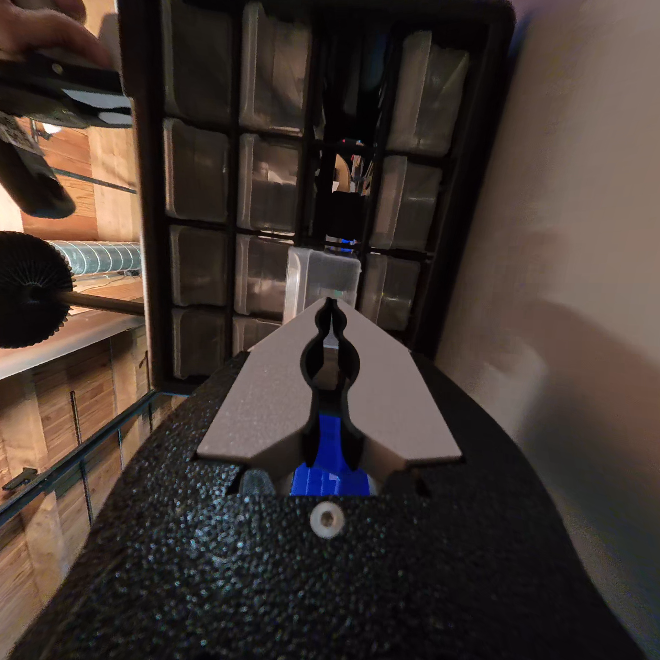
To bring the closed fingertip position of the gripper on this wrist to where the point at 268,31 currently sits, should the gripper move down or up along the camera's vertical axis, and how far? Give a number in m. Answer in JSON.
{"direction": "up", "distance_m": 0.149}

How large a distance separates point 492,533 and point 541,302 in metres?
0.091

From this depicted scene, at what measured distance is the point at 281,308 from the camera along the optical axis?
203mm

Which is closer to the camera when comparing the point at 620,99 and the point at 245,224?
the point at 620,99

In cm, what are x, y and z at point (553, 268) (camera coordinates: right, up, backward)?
(8.4, 2.3, -10.3)

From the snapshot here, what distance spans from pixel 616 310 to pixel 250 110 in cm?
19.6

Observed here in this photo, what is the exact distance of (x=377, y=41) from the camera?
156 millimetres

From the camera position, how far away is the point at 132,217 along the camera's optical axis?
303.5cm

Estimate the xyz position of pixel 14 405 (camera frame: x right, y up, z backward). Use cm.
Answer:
(-255.5, -60.8, -224.1)

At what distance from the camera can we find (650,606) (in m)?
0.063

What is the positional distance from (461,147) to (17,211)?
2.940 meters

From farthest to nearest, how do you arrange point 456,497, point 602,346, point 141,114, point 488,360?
point 141,114, point 488,360, point 602,346, point 456,497

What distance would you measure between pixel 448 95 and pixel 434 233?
7.5 cm

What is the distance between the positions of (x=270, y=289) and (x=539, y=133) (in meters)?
0.166

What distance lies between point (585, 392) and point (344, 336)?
7.7 cm

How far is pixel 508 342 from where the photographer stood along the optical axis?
12.4 centimetres

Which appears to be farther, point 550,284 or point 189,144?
point 189,144

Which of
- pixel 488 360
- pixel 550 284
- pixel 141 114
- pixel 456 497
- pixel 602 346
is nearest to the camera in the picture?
pixel 456 497

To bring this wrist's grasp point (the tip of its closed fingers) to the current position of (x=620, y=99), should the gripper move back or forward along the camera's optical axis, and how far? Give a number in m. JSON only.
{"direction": "back", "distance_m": 0.066}

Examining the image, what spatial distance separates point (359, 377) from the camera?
8.6 centimetres

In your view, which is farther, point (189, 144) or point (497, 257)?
point (189, 144)

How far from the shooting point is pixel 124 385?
3.600 meters

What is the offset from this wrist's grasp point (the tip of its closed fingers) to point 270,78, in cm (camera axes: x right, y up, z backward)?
(-3.4, 13.1, -0.7)

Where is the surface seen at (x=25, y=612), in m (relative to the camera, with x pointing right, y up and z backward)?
(-3.089, -2.866, -2.810)

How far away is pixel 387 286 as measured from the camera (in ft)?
0.628

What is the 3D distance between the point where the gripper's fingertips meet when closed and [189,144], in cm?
13.2

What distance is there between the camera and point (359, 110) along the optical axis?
19.3 cm
